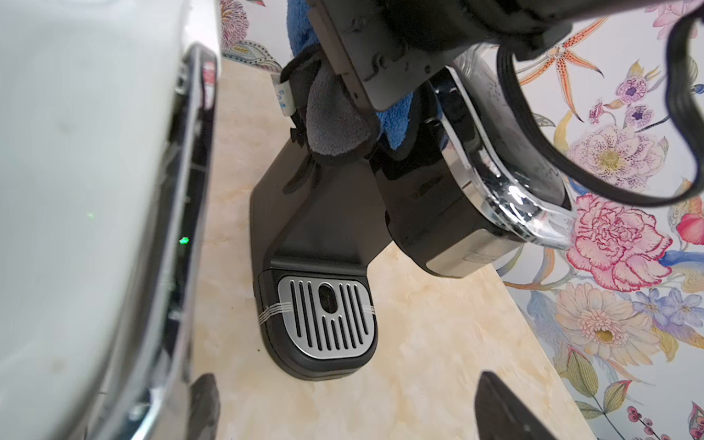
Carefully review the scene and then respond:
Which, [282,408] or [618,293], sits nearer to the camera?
[282,408]

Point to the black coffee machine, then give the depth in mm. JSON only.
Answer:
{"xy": [324, 214], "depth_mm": 281}

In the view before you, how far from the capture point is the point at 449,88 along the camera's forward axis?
180 millimetres

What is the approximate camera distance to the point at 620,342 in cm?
55.9

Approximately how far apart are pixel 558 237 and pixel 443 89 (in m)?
0.090

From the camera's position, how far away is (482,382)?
9.7 centimetres

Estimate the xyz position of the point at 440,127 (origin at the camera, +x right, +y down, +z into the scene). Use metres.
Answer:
(0.044, -0.044, 0.174)

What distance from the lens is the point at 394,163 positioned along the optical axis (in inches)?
7.88

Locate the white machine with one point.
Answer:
(14, 161)

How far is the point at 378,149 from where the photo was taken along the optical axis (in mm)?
208

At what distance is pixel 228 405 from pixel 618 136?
2.085ft

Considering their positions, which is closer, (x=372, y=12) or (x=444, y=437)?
(x=372, y=12)

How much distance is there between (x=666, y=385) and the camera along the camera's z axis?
1.718 ft

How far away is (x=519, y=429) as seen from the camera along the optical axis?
7.7 cm

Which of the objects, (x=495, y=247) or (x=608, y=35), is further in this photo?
(x=608, y=35)

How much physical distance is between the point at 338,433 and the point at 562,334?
487 millimetres

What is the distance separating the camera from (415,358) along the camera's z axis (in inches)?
15.50

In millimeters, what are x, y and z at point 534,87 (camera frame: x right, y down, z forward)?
(336, -230, 635)

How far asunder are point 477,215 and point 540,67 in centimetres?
59.7
